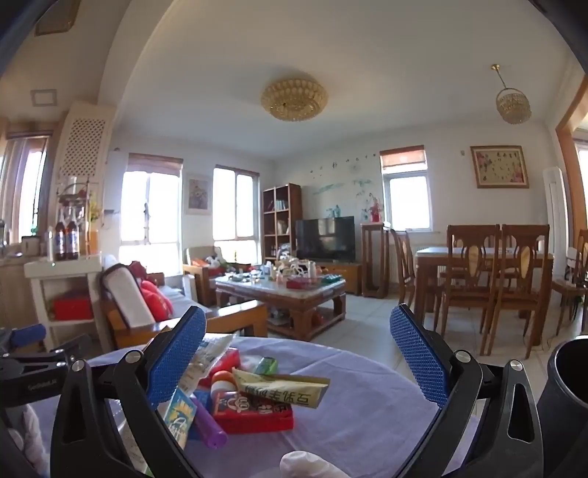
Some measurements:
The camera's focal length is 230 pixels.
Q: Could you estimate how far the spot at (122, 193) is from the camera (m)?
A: approximately 2.31 metres
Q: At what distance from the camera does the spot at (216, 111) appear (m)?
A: approximately 2.52 metres
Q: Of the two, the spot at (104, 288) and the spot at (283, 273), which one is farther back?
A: the spot at (283, 273)
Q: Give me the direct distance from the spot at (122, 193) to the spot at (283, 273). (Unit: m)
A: approximately 2.40 metres
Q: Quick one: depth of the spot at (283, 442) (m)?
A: approximately 0.18 metres
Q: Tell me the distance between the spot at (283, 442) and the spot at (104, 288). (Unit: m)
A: approximately 0.94 metres
